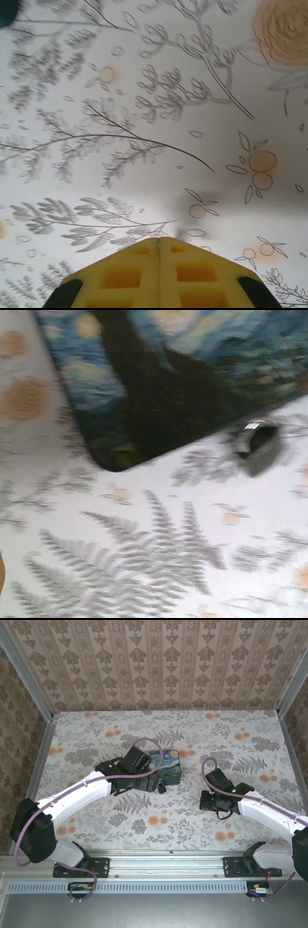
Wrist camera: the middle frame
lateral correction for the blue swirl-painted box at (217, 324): right: 3 cm
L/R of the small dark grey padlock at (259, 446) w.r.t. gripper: right
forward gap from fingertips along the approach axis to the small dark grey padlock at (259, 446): 11 cm
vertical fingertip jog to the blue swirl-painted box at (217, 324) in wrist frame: up: 5 cm
